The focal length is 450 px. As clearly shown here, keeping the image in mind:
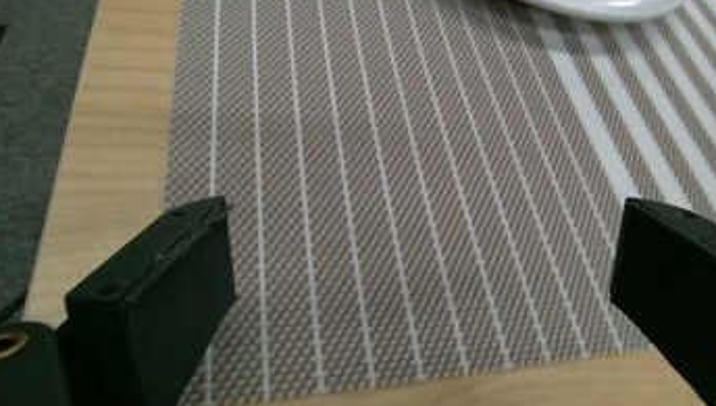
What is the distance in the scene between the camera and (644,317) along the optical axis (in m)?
0.08

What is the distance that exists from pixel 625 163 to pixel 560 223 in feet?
0.16

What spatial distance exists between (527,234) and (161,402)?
0.12 meters

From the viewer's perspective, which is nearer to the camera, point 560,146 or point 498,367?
point 498,367

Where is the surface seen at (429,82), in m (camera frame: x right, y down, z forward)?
(0.027, -0.046, 0.170)

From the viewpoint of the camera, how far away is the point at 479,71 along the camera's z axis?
0.18 metres

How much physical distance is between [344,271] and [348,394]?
1.24 inches

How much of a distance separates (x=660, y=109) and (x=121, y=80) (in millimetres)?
214

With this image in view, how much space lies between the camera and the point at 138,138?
13.4cm

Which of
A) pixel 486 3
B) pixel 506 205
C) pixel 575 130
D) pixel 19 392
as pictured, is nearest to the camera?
pixel 19 392

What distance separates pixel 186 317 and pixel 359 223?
0.07 meters

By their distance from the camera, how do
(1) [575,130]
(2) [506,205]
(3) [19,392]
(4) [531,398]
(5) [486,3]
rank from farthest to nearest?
1. (5) [486,3]
2. (1) [575,130]
3. (2) [506,205]
4. (4) [531,398]
5. (3) [19,392]

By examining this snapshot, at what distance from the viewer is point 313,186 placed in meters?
0.14

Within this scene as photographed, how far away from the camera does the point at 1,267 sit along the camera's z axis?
72.7 centimetres

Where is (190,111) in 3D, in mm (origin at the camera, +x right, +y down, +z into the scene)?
(-51, -28, 142)

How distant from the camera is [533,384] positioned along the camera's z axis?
121 millimetres

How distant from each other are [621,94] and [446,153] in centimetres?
9.9

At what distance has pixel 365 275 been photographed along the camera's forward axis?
0.13m

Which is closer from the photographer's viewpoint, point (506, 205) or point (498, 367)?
point (498, 367)

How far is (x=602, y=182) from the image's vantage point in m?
0.16

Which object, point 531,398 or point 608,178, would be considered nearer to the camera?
point 531,398

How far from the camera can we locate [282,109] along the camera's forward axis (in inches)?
5.87

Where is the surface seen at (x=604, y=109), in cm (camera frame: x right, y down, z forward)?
(10.4, -4.0, 18.4)
